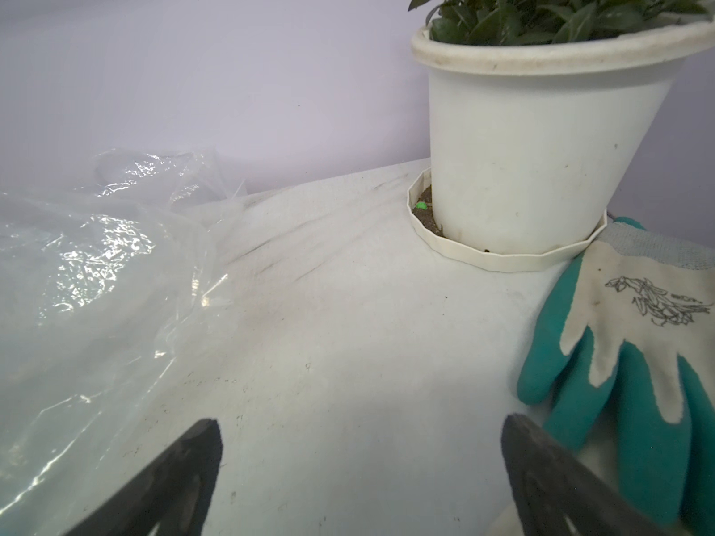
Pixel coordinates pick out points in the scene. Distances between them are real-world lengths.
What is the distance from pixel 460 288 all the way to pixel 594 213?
0.11 metres

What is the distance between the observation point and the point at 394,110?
381 mm

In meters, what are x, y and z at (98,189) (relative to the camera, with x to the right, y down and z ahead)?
(-0.339, -0.096, 0.390)

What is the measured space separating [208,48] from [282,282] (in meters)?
0.26

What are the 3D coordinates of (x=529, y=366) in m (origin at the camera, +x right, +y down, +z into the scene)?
(0.094, 0.050, 0.165)

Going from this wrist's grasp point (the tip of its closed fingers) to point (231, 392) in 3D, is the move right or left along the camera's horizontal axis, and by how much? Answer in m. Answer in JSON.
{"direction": "left", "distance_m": 0.082}

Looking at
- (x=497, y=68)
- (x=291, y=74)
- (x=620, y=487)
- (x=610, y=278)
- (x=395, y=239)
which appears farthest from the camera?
(x=291, y=74)

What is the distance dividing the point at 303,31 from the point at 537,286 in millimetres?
332

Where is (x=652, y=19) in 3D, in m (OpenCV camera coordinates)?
(0.153, -0.120, 0.153)

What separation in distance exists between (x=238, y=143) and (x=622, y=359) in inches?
16.24

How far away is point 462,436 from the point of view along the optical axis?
160 mm

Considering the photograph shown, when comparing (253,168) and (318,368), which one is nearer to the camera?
(318,368)

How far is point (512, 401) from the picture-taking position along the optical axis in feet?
0.56

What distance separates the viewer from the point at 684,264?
0.651ft

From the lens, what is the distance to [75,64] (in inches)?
12.28

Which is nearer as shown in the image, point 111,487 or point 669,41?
point 669,41

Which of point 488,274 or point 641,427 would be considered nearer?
point 641,427

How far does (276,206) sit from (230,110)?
0.12m

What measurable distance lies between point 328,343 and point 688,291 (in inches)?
8.84

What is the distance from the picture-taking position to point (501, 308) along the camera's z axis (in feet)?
0.70

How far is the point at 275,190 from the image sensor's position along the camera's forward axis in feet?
1.29

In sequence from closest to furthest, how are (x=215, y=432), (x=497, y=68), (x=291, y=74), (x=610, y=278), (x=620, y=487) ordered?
(x=215, y=432)
(x=620, y=487)
(x=497, y=68)
(x=610, y=278)
(x=291, y=74)

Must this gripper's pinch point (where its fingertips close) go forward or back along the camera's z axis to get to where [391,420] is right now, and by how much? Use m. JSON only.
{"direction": "forward", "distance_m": 0.074}

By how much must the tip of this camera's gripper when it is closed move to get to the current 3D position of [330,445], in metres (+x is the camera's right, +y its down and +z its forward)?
(-0.016, 0.041, 0.069)

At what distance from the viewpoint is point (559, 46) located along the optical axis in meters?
0.14

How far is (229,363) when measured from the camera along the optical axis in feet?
0.69

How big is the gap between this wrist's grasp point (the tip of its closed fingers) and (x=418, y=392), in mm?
93
